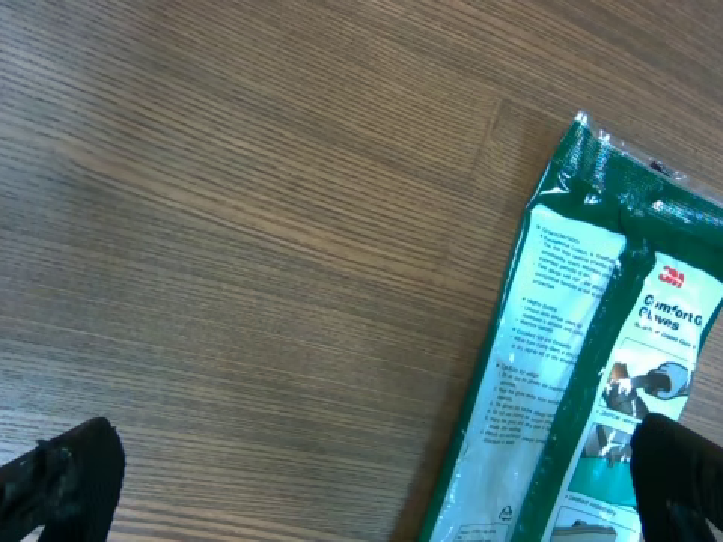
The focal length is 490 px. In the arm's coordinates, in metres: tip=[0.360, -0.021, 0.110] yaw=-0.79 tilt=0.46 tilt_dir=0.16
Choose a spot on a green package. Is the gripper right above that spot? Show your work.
Green package: at (628, 235)
Going straight down, the gripper lands at: (294, 324)
Error right in the image ≈ 0.163 m
Error up in the image ≈ 0.041 m
Image right, in the arm's axes = (cos(yaw), sin(yaw)) = (cos(-0.79), sin(-0.79)) = (0.704, -0.710)
Image up, in the arm's axes = (-sin(yaw), cos(yaw)) = (0.710, 0.704)
Move = error right × image right + error up × image up = 0.163 × (0.704, -0.710) + 0.041 × (0.710, 0.704) = (0.144, -0.087) m
Target = tip + move = (0.360, -0.021) + (0.144, -0.087) = (0.504, -0.108) m
Distance to move = √(0.144² + (-0.087)²) = 0.168 m
Lined up (within 0.02 m)? 0.168 ≥ 0.02, so no
